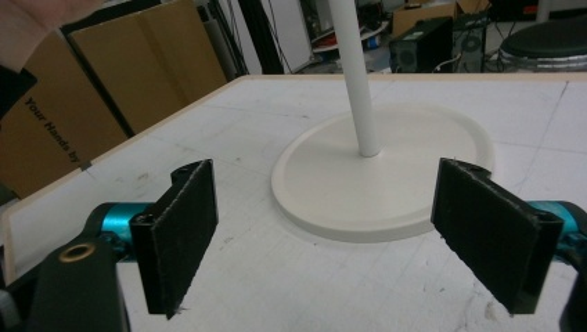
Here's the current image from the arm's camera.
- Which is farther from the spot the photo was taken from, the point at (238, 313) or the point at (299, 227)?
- The point at (299, 227).
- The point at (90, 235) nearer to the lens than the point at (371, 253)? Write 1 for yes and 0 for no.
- 1
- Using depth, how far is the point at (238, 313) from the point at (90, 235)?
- 16.1 centimetres.
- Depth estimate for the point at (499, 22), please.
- 218.0 centimetres.
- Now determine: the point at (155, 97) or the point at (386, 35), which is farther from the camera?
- The point at (386, 35).
